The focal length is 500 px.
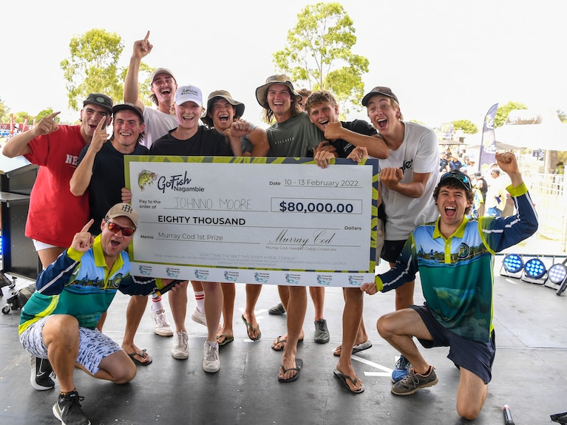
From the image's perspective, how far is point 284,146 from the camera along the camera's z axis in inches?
121

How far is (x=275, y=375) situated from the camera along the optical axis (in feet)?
10.4

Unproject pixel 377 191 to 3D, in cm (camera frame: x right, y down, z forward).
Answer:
(52, -11, 277)

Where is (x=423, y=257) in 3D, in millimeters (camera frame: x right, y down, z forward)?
(787, 254, 2835)

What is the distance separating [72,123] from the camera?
55.3ft

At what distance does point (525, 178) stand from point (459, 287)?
11.6 m

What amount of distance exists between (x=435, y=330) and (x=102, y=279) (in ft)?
6.25

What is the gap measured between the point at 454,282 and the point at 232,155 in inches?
58.7

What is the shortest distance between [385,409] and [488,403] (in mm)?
606

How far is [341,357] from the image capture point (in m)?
3.10

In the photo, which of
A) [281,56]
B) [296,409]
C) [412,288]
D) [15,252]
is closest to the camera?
[296,409]

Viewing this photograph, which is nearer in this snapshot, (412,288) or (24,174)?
(412,288)

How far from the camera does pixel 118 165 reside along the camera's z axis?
118 inches

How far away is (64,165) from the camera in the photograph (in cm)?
301

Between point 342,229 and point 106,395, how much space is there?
166 centimetres

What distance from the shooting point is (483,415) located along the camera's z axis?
2730 millimetres

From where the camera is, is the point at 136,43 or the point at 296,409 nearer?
the point at 296,409

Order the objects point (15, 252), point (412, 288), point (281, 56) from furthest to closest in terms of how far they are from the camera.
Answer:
point (281, 56)
point (15, 252)
point (412, 288)

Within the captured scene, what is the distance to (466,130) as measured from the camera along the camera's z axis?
5501cm

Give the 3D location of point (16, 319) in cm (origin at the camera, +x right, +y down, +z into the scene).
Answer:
(-221, 89, 407)

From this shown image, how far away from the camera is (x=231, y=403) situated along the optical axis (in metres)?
2.80

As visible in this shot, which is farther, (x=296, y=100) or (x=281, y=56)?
(x=281, y=56)

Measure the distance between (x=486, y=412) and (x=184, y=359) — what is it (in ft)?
6.22
